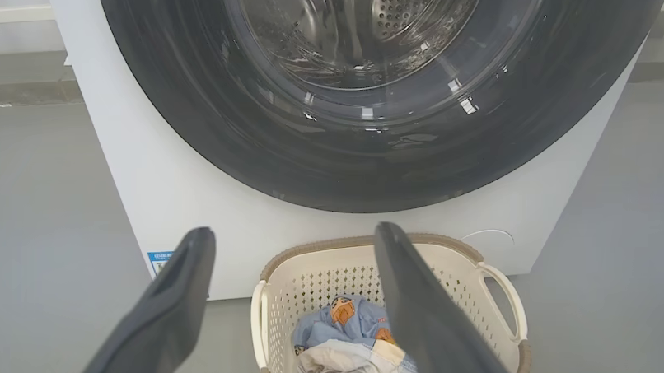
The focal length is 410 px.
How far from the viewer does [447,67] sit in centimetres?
44.1

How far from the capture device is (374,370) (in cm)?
45.5

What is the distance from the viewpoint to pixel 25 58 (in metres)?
1.130

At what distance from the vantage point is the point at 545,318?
61.7cm

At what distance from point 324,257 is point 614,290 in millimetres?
466

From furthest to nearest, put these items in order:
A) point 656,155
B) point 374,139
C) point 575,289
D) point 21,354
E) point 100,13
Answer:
1. point 656,155
2. point 575,289
3. point 21,354
4. point 374,139
5. point 100,13

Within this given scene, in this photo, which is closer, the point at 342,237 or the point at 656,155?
the point at 342,237

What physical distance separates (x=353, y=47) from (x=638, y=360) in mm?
555

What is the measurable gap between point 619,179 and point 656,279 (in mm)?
281

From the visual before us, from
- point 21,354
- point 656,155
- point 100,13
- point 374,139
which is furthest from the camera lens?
point 656,155

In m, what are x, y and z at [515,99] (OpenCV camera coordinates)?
(0.179, -0.086, 0.409)

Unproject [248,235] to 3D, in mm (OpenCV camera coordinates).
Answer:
(-108, 64, 522)

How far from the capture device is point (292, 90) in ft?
1.365

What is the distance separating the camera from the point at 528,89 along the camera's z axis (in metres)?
0.403

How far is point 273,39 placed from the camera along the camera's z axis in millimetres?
397

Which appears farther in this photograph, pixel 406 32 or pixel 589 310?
pixel 589 310

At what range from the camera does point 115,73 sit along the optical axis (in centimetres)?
36.6

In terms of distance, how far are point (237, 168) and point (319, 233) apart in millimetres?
166

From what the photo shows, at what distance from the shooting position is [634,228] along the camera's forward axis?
0.773 meters

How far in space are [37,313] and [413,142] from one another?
1.943 ft

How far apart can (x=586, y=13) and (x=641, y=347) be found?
0.476 m

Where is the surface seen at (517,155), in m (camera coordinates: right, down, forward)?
(0.192, -0.032, 0.437)

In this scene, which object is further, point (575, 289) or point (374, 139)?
point (575, 289)
